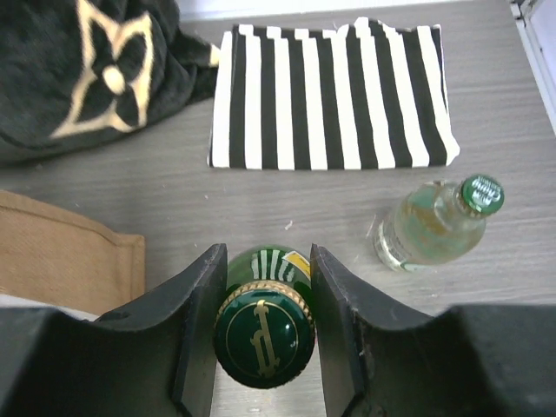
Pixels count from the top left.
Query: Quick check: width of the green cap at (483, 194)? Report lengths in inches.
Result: 1.0in
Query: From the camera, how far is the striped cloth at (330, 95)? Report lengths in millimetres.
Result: 424mm
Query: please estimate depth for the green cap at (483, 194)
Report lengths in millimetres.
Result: 214mm
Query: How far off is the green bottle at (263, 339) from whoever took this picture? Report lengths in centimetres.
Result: 9.1cm
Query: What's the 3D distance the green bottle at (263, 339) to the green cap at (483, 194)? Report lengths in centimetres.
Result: 18.8cm
